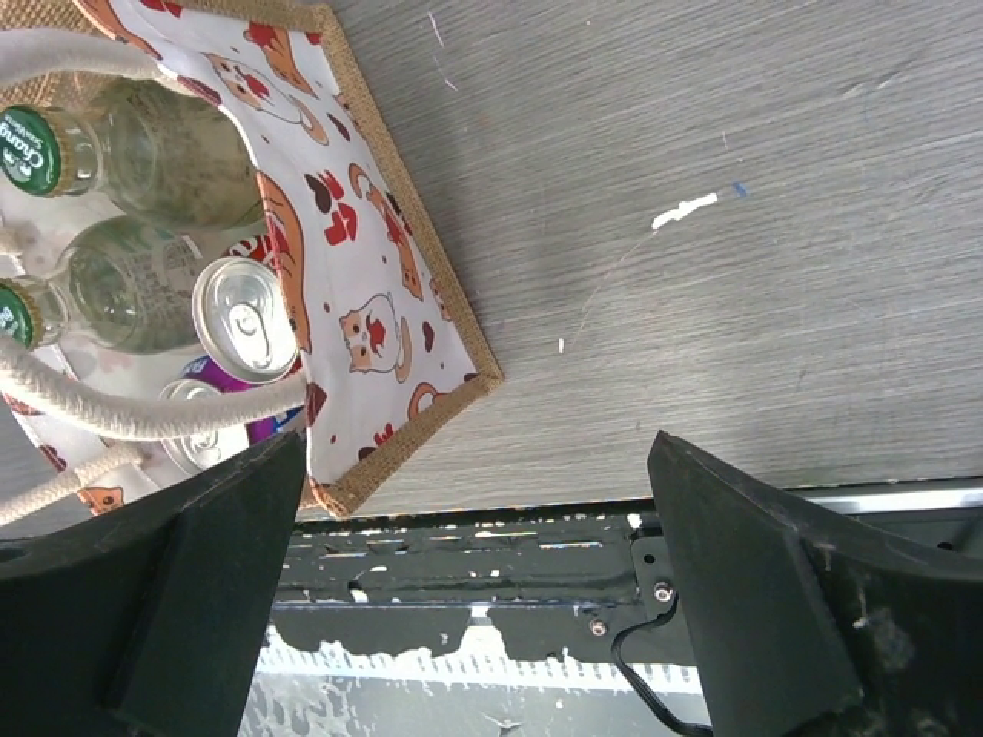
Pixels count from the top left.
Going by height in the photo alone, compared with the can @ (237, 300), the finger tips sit lower.
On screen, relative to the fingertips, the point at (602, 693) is lower.
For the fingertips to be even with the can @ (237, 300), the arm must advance 4 in.
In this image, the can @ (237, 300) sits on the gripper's left.
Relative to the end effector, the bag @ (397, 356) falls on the left.
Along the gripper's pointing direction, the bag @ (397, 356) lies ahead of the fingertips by 4 in.
